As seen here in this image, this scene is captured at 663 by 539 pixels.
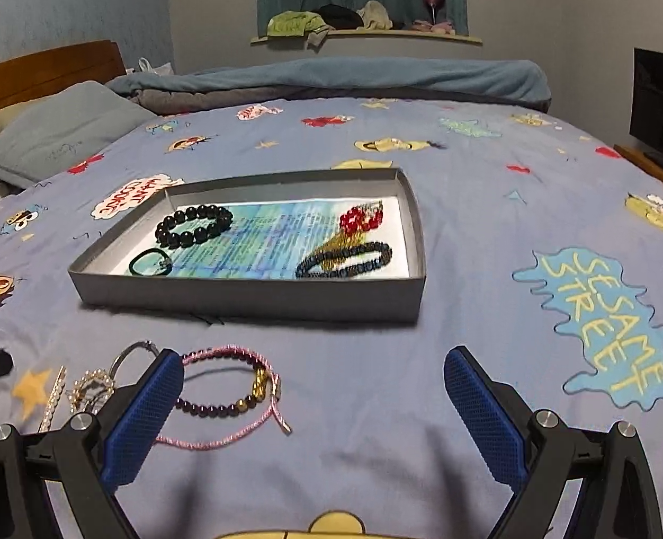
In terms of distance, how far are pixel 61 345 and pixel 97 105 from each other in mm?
1193

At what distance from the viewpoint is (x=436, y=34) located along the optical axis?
68.86 inches

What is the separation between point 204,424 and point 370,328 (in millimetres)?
113

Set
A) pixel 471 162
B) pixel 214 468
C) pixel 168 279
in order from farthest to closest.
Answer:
pixel 471 162, pixel 168 279, pixel 214 468

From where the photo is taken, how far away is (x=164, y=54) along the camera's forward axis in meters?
1.790

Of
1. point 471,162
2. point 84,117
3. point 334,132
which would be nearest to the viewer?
point 471,162

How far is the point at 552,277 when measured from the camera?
21.8cm

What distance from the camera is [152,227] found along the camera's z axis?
0.351m

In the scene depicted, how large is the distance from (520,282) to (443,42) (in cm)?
227.7

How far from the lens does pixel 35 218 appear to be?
0.425 m

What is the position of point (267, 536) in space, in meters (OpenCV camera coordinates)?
(-0.025, 0.115, 0.103)

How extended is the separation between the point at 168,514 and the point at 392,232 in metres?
0.271

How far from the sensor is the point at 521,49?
1617 mm

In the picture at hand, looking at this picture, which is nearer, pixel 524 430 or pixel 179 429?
pixel 524 430

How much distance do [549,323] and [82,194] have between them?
72.4cm

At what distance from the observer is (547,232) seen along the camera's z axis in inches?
10.66

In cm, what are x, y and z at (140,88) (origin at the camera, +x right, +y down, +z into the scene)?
(-83.3, -79.9, 109.4)

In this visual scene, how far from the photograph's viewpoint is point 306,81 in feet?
3.420

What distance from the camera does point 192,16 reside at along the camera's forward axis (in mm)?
1734

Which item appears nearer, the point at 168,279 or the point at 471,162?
the point at 168,279

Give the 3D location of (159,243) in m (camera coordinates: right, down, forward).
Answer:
(-0.187, -0.028, 0.319)

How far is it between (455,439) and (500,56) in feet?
8.189

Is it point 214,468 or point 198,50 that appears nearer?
point 214,468
